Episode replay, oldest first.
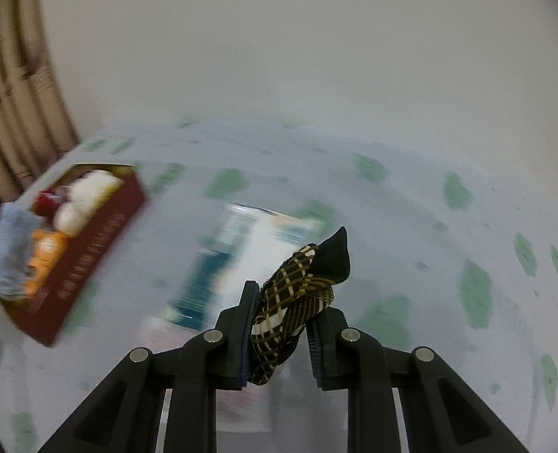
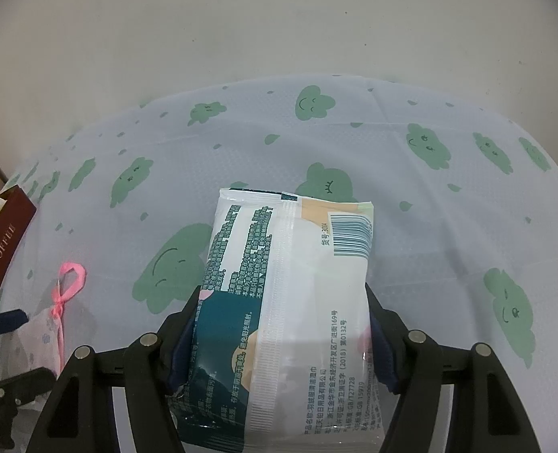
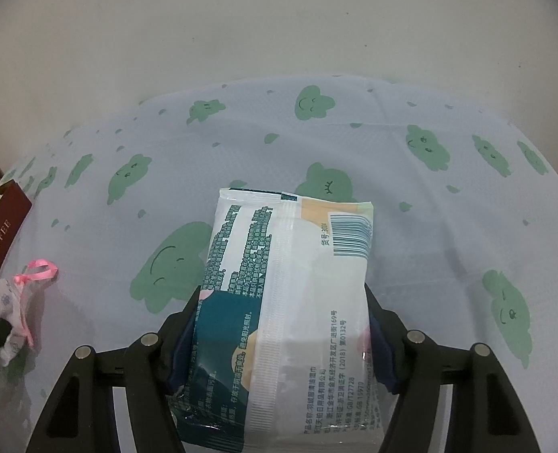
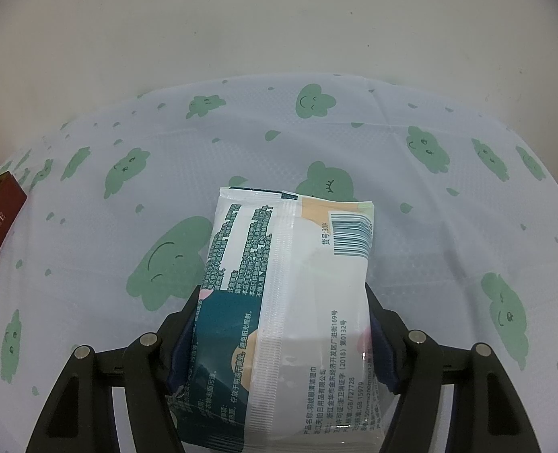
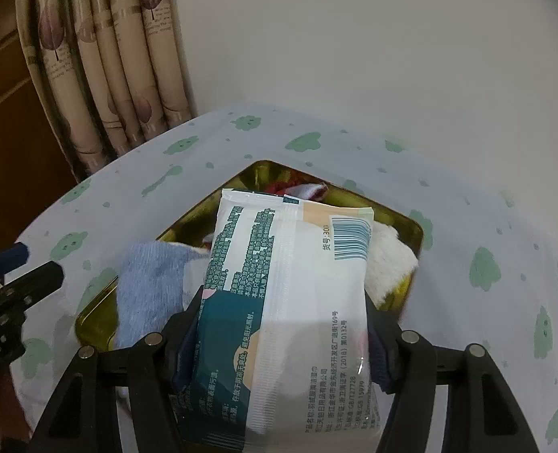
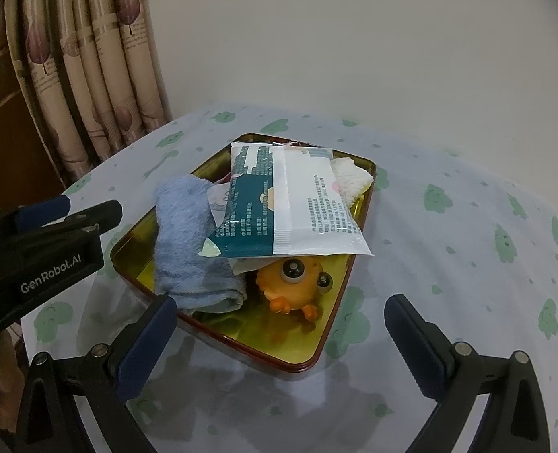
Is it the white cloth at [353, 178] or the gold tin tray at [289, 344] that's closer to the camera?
the gold tin tray
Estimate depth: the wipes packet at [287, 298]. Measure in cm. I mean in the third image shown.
9.6 centimeters
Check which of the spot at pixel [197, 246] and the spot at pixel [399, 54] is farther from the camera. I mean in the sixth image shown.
the spot at pixel [399, 54]
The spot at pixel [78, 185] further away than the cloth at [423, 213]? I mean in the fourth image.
yep
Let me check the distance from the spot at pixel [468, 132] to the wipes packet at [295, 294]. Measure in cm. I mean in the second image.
26.9 centimeters
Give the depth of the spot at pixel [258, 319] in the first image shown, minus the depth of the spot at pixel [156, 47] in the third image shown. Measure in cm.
-17.4 centimeters
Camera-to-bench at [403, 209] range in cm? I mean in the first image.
25.7 centimeters
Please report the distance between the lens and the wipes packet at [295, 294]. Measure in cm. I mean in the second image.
9.7 centimeters
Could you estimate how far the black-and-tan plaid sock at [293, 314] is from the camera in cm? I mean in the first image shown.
8.3 centimeters
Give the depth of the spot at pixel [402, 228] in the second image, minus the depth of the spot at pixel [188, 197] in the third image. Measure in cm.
-3.7 centimeters
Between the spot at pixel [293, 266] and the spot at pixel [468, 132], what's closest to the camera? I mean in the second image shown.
the spot at pixel [293, 266]
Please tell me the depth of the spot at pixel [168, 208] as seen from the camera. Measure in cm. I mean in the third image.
17.3 centimeters
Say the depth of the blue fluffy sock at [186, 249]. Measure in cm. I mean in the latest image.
15.9 centimeters
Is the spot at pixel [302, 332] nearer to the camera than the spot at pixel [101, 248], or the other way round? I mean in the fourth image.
the spot at pixel [302, 332]
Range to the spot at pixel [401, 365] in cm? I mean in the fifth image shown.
6.5 centimeters
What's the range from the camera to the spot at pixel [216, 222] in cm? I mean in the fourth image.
12.7 centimeters
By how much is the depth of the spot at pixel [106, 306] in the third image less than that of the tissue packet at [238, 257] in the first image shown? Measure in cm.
6.8 centimeters
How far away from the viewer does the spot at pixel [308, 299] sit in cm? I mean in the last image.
17.3 centimeters
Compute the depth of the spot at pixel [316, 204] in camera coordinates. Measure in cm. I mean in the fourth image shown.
13.5 centimeters
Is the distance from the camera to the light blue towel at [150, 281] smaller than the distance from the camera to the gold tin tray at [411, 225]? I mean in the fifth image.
yep
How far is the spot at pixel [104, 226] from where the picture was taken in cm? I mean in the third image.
16.9 centimeters
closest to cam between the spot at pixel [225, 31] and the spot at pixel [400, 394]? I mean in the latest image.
the spot at pixel [400, 394]
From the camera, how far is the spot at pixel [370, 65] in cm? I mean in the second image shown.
26.4 centimeters
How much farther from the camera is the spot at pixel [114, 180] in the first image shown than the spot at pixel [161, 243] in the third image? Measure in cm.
8.3 centimeters
